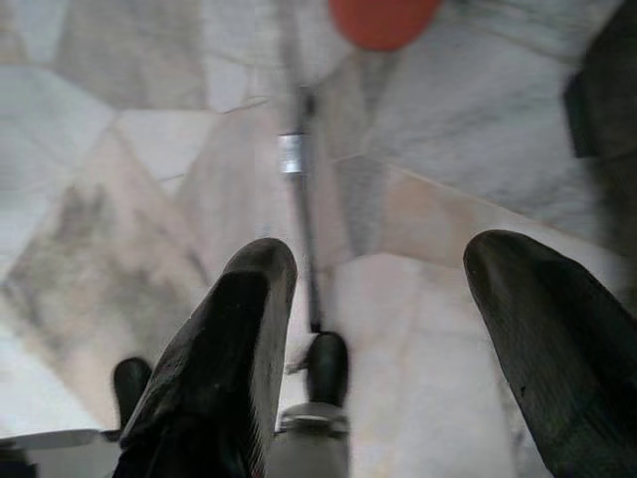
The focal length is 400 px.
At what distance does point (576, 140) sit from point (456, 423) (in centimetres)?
54.8

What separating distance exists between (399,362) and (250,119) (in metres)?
0.479

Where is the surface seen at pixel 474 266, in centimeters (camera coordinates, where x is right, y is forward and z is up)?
(3.8, 9.9, -0.8)

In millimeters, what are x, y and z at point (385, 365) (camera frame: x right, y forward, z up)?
(106, 656, -216)

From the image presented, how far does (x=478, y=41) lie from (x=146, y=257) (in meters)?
0.757

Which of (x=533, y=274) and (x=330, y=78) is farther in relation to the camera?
(x=330, y=78)

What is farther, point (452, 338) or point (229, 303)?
point (452, 338)

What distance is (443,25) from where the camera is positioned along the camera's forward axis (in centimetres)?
79.4

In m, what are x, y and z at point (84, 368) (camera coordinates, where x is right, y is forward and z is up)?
(-0.395, 0.668, -0.227)

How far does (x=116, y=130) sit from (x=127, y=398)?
455 millimetres

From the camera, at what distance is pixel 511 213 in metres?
0.682

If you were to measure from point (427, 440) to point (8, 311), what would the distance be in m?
0.732

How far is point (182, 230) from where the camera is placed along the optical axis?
2.245 feet

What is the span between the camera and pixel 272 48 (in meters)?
0.706

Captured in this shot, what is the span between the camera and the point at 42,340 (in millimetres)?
674

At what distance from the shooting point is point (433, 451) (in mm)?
646

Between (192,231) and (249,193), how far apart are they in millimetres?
116

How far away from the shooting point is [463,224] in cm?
67.5

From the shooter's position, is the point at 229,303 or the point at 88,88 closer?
the point at 229,303

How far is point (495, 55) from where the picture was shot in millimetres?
808

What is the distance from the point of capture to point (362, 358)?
0.657 m
